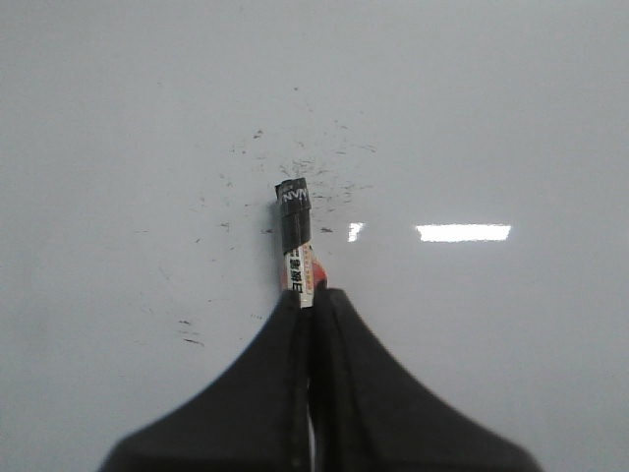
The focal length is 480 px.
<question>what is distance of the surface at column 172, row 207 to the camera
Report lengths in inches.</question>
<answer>13.0 in</answer>
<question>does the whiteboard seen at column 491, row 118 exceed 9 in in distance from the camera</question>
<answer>yes</answer>
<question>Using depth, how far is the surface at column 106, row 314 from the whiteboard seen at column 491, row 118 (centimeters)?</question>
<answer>29.4 cm</answer>
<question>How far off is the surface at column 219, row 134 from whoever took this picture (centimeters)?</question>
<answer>33.5 cm</answer>
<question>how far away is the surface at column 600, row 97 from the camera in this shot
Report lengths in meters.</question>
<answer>0.333 m</answer>
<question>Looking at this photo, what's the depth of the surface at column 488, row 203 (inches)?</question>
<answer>12.9 in</answer>
